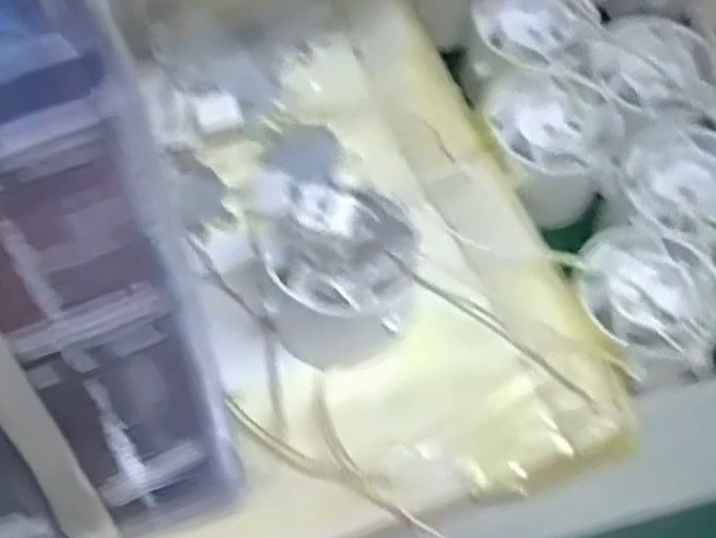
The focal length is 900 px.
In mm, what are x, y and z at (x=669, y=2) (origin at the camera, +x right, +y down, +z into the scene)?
(126, -107, 378)

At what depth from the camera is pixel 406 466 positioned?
271 mm

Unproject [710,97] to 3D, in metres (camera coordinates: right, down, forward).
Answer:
(0.134, -0.065, 0.352)

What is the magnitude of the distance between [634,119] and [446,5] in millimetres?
92

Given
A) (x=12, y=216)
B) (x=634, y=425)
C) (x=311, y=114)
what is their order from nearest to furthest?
(x=12, y=216) → (x=634, y=425) → (x=311, y=114)

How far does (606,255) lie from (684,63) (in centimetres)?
9.9

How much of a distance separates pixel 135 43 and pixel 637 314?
21.4cm

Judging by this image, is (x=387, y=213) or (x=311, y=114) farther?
(x=311, y=114)

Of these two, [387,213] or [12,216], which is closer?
[12,216]

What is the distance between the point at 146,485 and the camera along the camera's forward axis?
0.21 metres

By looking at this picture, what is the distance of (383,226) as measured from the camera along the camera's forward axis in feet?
0.89

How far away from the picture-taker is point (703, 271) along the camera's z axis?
0.31 metres

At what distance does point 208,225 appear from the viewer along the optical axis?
1.042 feet

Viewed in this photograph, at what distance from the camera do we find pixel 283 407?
0.28 metres

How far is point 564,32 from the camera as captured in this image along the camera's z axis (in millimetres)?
370

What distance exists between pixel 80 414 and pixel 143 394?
0.046 ft

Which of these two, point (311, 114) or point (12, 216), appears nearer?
point (12, 216)

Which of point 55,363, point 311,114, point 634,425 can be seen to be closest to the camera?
point 55,363

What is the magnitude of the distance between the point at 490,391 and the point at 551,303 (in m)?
0.04

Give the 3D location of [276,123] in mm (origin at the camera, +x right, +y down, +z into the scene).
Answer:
(-31, -54, 341)

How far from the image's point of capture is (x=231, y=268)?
30.9 centimetres

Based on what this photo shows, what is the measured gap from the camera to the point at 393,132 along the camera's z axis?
1.115 feet

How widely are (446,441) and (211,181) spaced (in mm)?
126
